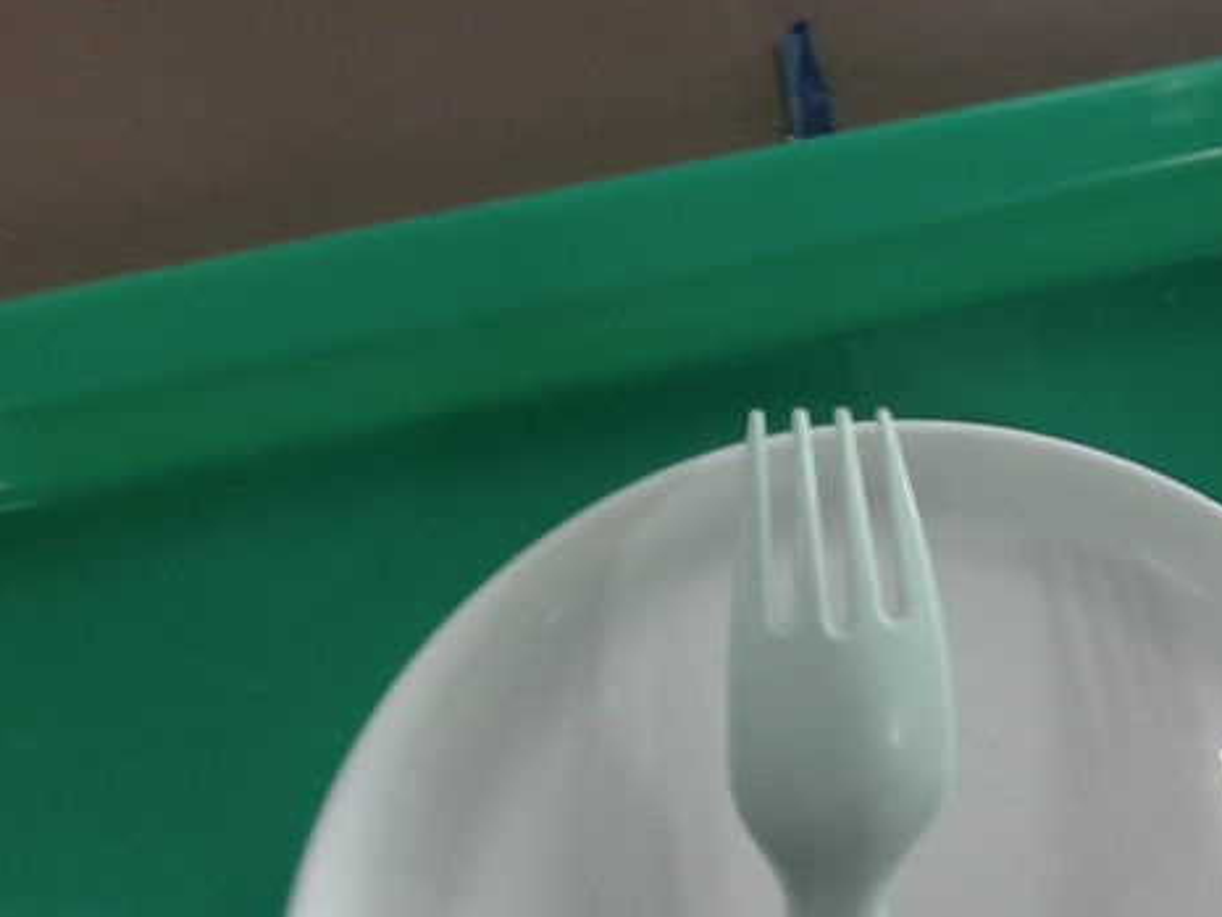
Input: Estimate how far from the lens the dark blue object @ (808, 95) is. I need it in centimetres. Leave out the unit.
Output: 19.6
